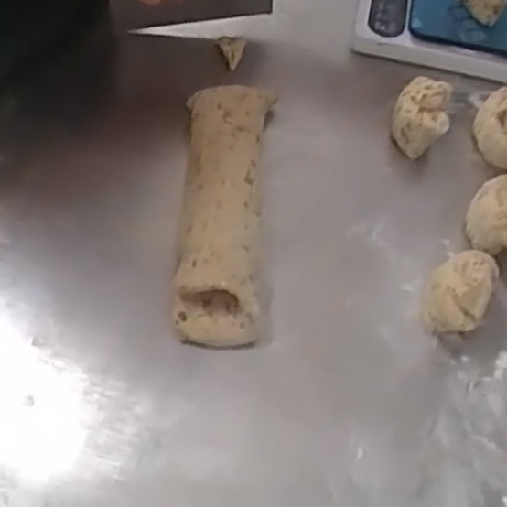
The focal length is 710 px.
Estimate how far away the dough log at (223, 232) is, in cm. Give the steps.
Opposite edges: (228, 84), (214, 348)
Actual size ~ 20.2 cm
Size in pixels = sqrt((228 - 214)**2 + (348 - 84)**2) = 264 px
Depth = focal length * actual size / size in pixels = 710 * 20.2 / 264 = 54.3 cm
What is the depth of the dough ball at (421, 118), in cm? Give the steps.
Opposite edges: (418, 76), (418, 159)
Actual size ~ 7.1 cm
Size in pixels = 159 - 76 = 83 px
Depth = focal length * actual size / size in pixels = 710 * 7.1 / 83 = 60.7 cm
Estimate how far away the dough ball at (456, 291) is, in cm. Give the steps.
Opposite edges: (465, 250), (465, 333)
Actual size ~ 6.0 cm
Size in pixels = 333 - 250 = 83 px
Depth = focal length * actual size / size in pixels = 710 * 6.0 / 83 = 51.3 cm
